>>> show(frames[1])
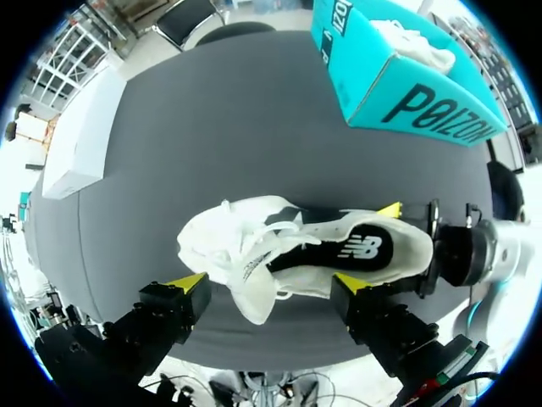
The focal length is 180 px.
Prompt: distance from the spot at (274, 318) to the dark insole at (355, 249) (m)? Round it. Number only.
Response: 0.16

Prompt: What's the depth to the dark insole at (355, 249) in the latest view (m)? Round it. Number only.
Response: 0.20

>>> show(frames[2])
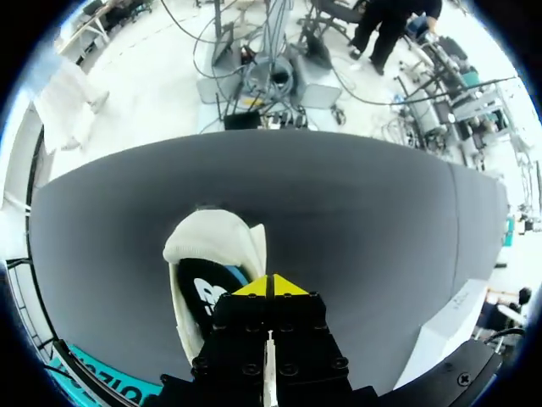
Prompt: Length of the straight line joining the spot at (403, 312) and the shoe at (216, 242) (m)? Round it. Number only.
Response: 0.37

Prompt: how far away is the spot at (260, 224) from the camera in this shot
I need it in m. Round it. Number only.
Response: 0.21

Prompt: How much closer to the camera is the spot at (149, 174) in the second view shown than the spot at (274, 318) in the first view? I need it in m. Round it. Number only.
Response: 0.04

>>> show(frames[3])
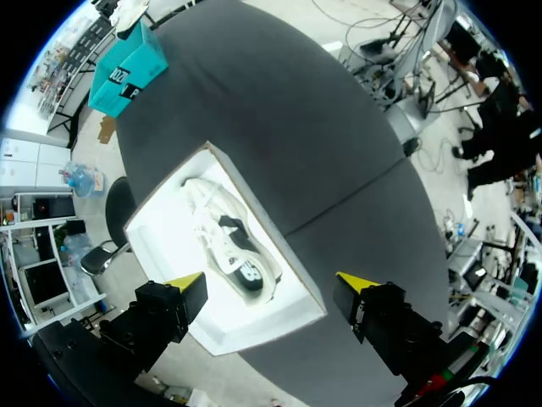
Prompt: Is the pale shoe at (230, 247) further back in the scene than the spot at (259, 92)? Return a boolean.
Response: False

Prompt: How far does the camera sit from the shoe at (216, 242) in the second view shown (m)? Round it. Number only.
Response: 0.10

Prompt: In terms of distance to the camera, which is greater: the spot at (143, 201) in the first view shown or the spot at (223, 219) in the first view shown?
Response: spot at (143, 201) in the first view shown

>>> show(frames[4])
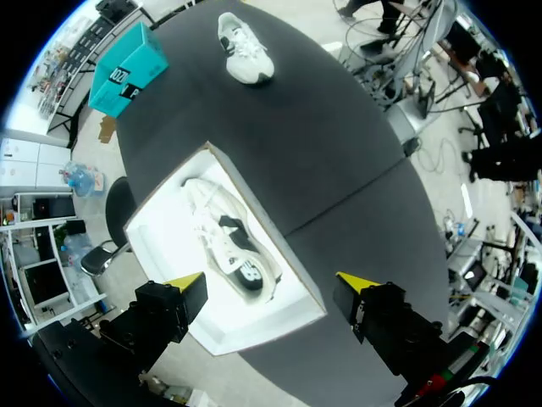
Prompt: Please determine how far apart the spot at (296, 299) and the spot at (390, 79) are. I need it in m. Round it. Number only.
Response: 1.33

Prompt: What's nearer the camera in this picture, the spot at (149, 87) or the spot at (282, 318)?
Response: spot at (282, 318)

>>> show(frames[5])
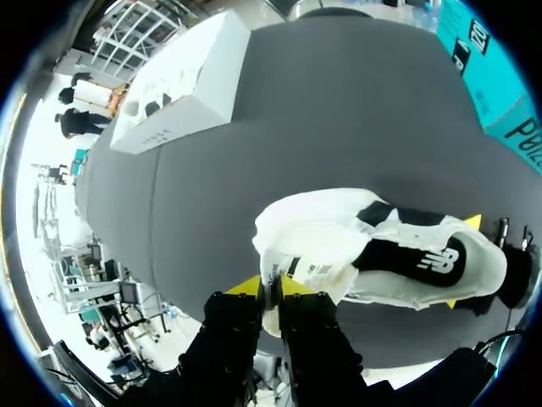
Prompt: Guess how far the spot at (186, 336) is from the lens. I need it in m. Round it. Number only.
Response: 1.41

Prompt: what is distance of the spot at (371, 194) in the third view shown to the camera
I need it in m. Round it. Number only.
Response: 0.36

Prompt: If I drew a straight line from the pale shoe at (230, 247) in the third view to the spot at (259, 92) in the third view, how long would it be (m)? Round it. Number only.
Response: 0.36

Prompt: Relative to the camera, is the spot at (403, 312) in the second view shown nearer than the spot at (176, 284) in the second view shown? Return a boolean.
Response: False

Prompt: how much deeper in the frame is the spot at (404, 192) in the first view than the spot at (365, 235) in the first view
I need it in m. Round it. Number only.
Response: 0.03

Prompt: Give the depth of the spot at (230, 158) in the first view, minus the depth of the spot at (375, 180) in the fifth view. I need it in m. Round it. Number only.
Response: 0.05

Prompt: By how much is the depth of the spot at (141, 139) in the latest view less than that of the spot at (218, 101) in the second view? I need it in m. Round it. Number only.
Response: 0.49

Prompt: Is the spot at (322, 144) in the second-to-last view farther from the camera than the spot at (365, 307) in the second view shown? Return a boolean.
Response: True

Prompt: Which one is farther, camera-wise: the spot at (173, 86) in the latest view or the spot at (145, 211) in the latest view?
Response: spot at (145, 211) in the latest view

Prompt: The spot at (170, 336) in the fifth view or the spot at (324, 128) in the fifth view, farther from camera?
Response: spot at (170, 336) in the fifth view

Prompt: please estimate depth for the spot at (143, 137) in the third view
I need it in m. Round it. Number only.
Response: 0.41

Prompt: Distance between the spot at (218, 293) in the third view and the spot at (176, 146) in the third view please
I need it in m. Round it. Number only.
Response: 0.39

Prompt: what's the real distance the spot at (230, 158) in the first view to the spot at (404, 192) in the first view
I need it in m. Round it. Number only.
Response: 0.28

